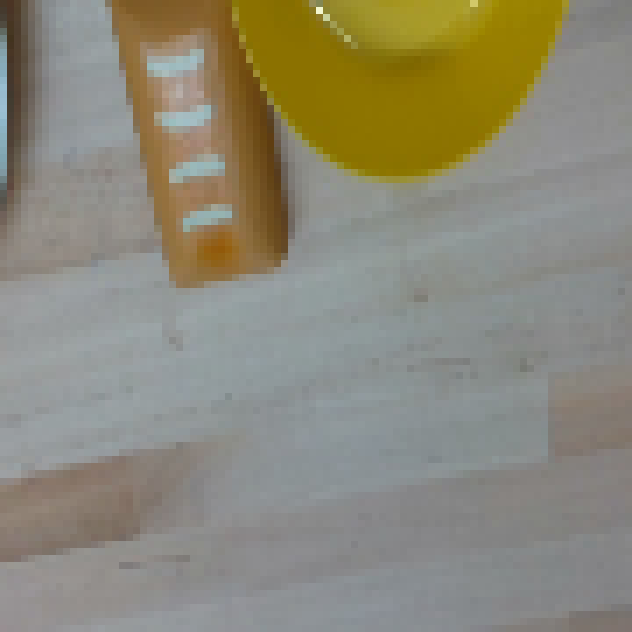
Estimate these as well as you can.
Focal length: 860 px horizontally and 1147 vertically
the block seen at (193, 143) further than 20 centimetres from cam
Yes
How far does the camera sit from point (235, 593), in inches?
17.0 inches
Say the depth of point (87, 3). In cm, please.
34.1 centimetres
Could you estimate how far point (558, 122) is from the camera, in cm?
34.0 centimetres
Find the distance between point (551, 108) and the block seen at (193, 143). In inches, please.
5.5 inches
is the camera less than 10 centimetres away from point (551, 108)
No
